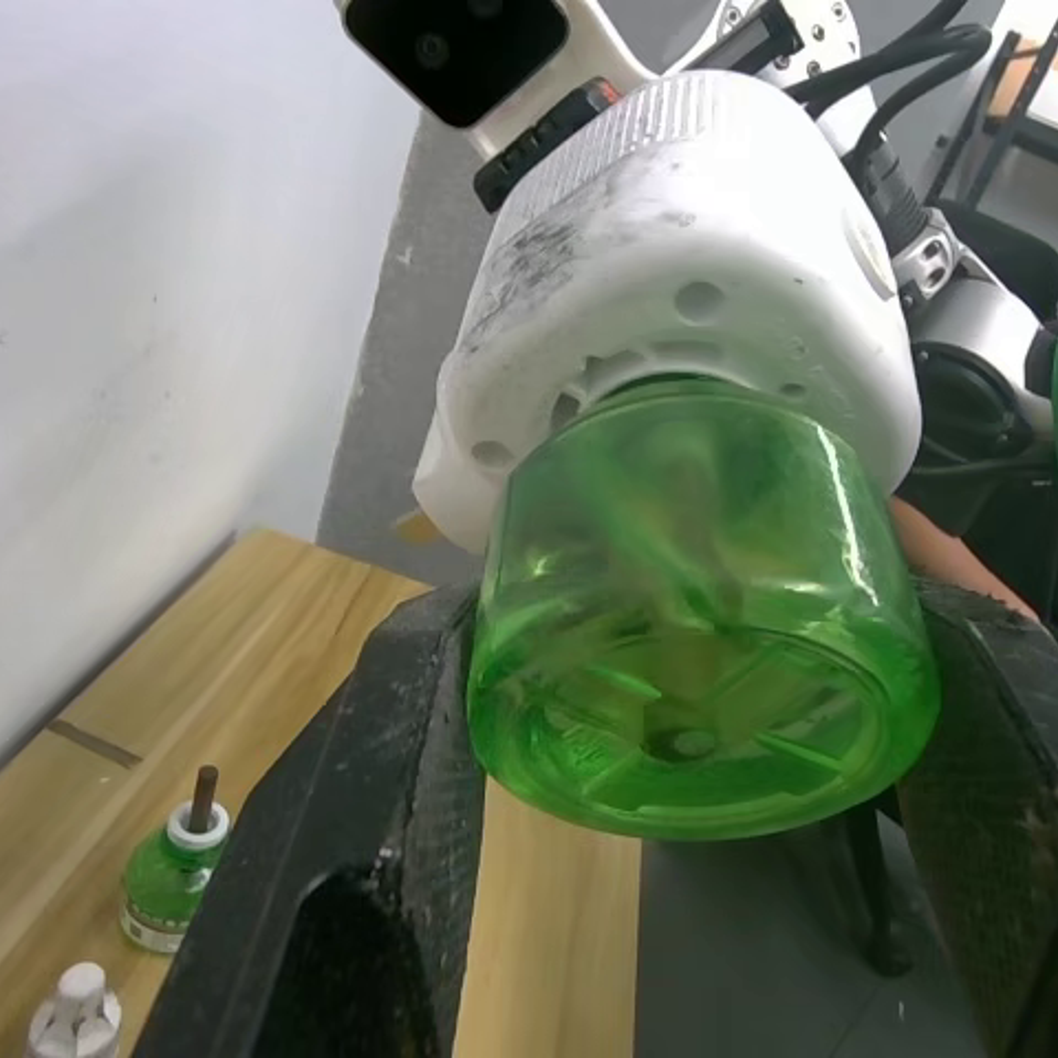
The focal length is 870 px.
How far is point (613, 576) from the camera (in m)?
0.074
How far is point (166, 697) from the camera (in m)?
0.421
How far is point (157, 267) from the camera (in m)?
0.395
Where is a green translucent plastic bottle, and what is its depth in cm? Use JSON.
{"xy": [704, 655], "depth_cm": 7.4}
